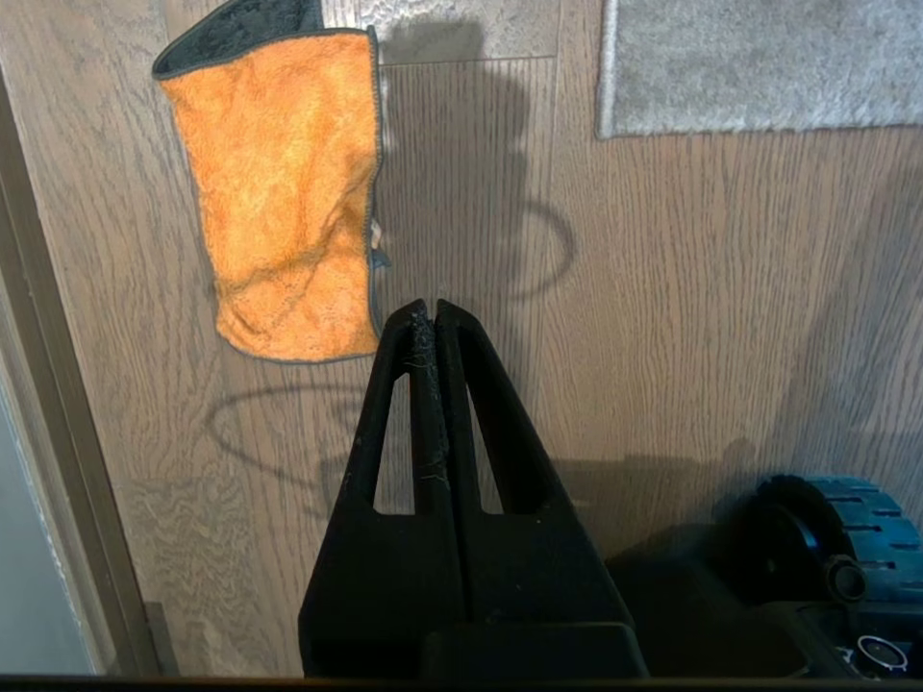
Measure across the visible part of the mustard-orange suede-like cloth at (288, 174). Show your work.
Actual size ~ 22.4 cm
Edge pixels: (263, 45), (324, 359)
Size in the image = sqrt((324 - 263)**2 + (359 - 45)**2) = 320 px
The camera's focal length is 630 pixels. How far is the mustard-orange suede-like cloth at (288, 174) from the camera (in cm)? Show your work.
Distance from the camera = focal length * actual size / size in the image = 630 * 22.4 / 320 = 44.1 cm
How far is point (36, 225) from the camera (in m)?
0.450
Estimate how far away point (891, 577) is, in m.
0.416
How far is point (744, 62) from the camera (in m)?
0.398
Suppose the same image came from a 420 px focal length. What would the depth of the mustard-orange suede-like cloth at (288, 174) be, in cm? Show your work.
Distance from the camera = focal length * actual size / size in the image = 420 * 22.4 / 320 = 29.4 cm
